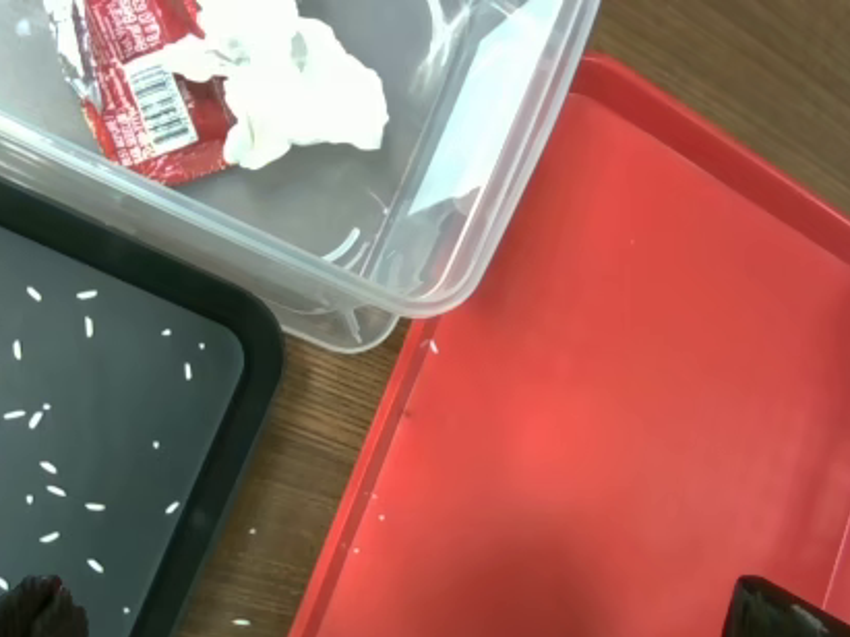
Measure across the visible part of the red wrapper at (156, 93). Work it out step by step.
Actual size ≈ 4.2 cm
Endpoints: (100, 93), (222, 93)
Size in the image = 222 - 100 = 122 px
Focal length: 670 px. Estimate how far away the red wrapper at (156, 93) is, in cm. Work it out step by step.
Depth = focal length × actual size / size in the image = 670 × 4.2 / 122 = 23.1 cm
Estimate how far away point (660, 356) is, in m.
0.33
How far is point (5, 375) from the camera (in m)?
0.24
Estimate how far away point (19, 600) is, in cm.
8.2
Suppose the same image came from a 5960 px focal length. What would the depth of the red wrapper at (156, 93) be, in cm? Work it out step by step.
Depth = focal length × actual size / size in the image = 5960 × 4.2 / 122 = 205.2 cm
